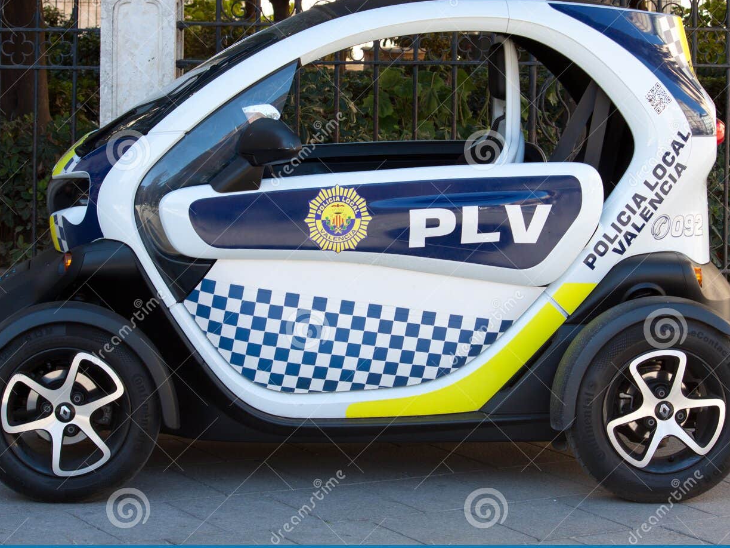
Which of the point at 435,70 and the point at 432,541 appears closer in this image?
the point at 432,541

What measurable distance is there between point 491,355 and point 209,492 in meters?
1.23

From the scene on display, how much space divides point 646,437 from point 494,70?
5.28 feet

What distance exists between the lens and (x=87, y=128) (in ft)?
23.0

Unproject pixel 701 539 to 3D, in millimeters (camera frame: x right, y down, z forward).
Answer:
(1177, 929, 3886)

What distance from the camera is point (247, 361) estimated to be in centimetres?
417

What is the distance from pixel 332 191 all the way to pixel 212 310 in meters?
0.63

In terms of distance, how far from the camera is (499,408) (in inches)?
165

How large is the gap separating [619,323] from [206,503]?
169 cm

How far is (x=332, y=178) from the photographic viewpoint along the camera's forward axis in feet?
13.4

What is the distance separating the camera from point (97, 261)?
412 centimetres

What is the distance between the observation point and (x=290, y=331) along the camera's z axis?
411 centimetres

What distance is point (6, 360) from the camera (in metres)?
4.08

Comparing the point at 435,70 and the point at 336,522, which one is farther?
the point at 435,70

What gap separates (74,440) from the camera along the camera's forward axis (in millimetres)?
4166

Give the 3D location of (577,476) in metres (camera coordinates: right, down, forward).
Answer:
(0.88, 0.84, 4.61)

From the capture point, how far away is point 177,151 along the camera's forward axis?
13.5ft

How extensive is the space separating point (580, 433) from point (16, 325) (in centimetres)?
210

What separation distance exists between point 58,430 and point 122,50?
2.33m

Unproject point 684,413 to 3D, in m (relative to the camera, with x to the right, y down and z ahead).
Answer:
(1.21, 0.53, 4.21)
